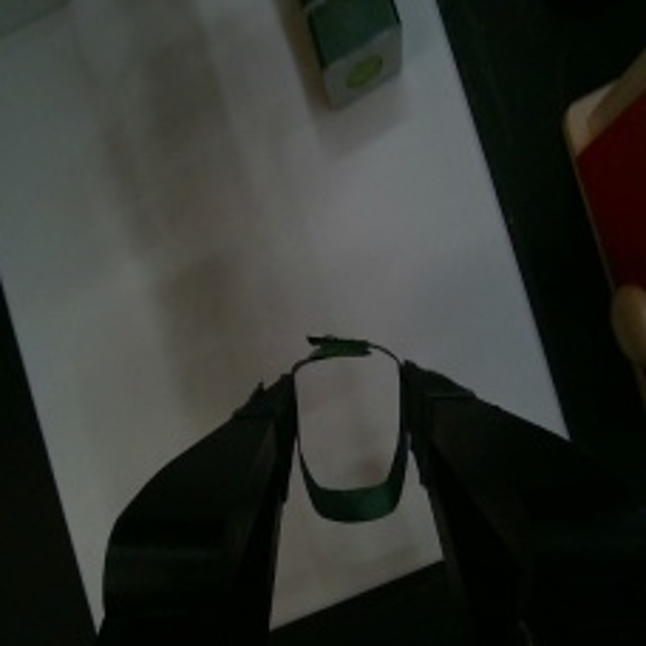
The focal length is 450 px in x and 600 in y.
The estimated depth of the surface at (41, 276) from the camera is 0.261 metres.
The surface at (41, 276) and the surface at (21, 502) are 0.102 metres apart.
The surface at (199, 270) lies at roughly 0.244 metres from the camera.
